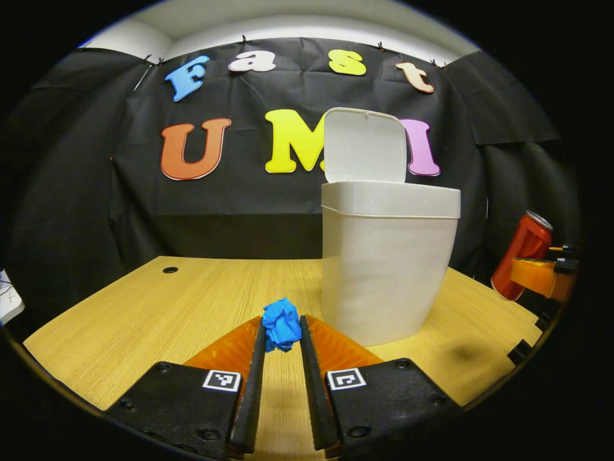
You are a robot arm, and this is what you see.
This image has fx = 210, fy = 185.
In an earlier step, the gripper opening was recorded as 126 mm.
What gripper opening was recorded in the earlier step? The recorded gripper opening was 126 mm.
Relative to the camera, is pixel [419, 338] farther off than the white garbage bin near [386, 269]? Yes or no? Yes
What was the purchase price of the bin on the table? The price of the bin cannot be determined from the photo.
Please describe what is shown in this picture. A gripper with orange fingers holds a crumpled blue item above a wooden table, on which a white bin stands with its lid raised, while a red can is visible at the right and colourful letters decorate a black curtain behind.
